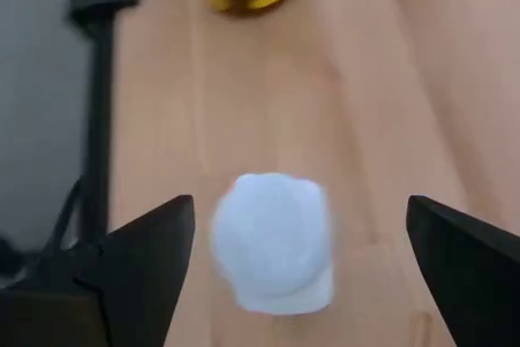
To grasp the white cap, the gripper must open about 0.040 m.
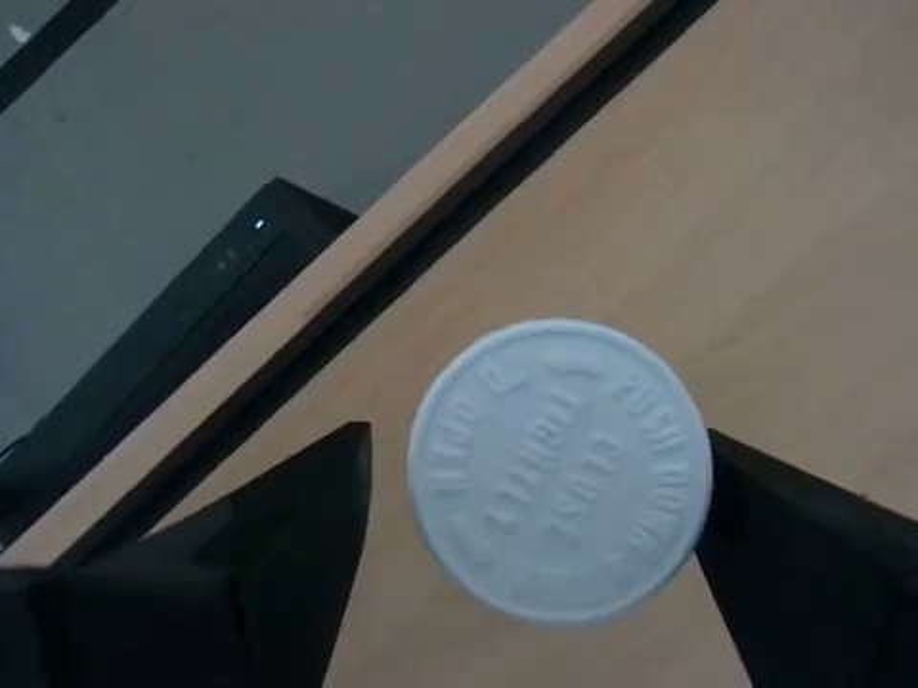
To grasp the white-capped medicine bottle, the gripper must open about 0.040 m.
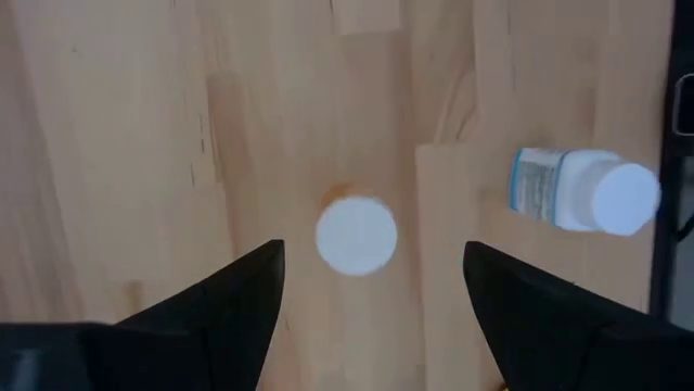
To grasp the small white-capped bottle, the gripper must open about 0.047 m.
